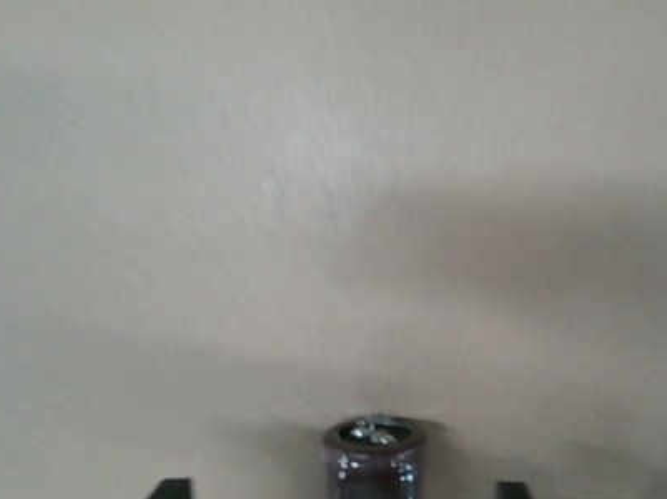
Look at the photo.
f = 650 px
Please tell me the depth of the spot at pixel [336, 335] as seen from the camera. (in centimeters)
19.3 centimeters
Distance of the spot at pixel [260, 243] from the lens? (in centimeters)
19.7 centimeters
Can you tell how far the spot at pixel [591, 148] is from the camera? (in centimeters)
17.4 centimeters
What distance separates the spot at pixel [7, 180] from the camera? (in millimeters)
214 millimeters
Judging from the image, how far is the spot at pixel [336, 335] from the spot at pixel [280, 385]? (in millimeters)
24 millimeters
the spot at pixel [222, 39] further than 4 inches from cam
yep
